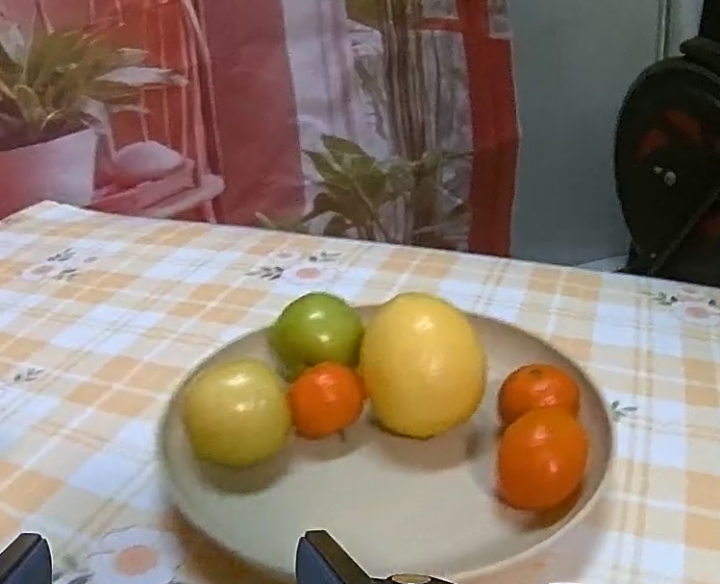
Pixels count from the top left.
* **range to the spot at (x=50, y=275):** 51.3 cm
* **which farther the spot at (x=445, y=537) or the spot at (x=270, y=100):** the spot at (x=270, y=100)
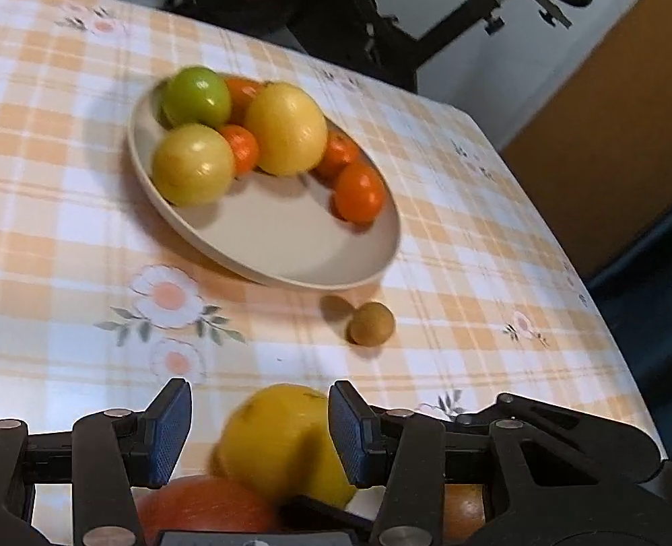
* **range to the spot at (x=467, y=130):** 65.8 cm
* **which farther the spot at (x=455, y=203) or the spot at (x=506, y=354):** the spot at (x=455, y=203)
